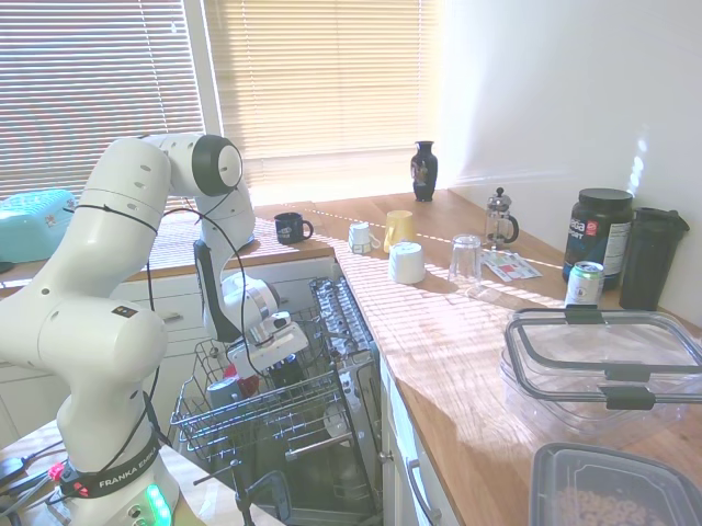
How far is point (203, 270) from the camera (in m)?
0.89
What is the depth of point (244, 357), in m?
1.11
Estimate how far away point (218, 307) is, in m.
0.93
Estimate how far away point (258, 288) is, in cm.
100.5
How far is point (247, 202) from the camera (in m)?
0.90
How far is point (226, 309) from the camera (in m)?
0.95
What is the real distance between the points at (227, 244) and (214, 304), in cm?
13.9
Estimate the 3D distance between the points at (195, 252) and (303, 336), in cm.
37.7
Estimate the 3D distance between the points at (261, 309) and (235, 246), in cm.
17.9
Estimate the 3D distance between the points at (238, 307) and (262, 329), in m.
0.14
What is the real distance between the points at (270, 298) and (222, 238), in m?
0.20
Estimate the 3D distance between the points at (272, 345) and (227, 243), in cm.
35.3
